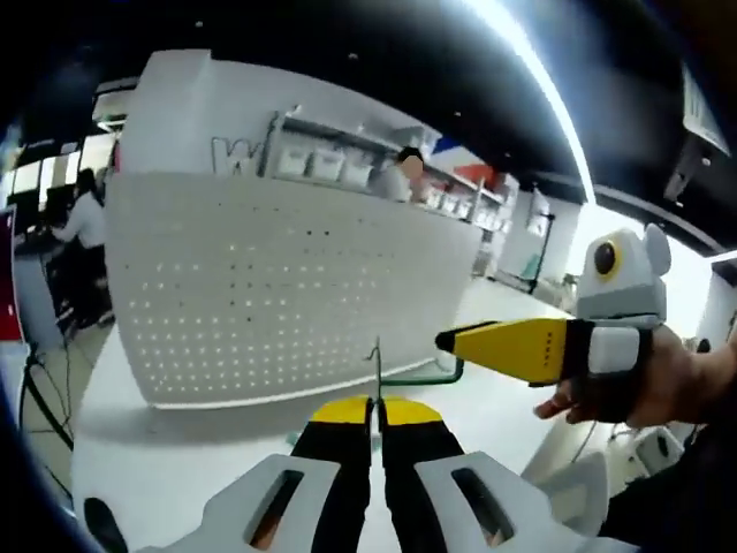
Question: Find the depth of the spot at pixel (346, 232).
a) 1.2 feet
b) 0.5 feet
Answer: a

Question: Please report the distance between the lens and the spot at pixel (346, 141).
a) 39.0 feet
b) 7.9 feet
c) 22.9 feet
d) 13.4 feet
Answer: b

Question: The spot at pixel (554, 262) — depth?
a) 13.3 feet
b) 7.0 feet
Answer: a

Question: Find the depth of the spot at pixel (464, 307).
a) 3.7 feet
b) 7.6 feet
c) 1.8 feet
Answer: a

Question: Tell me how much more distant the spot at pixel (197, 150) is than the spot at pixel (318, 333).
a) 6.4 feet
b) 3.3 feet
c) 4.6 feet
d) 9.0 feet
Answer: c

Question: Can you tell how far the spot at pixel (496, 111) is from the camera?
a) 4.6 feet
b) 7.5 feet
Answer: b

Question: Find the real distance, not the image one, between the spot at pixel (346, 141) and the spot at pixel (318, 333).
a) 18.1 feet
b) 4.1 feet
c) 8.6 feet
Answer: c

